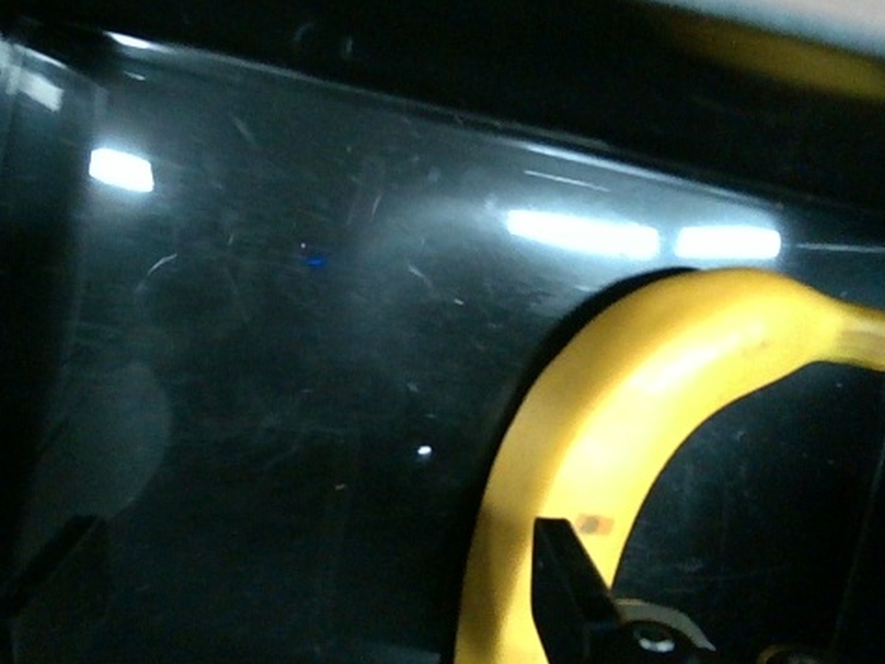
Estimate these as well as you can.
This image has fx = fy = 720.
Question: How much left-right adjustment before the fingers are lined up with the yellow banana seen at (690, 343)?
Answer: Right 99 mm.

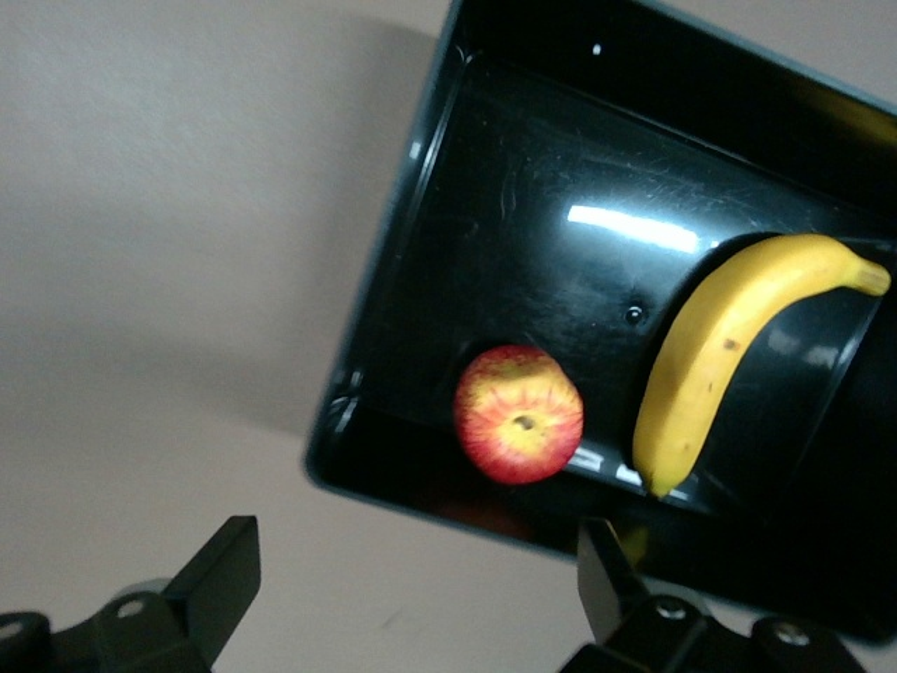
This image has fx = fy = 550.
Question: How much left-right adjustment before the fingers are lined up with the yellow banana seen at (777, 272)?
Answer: Right 192 mm.

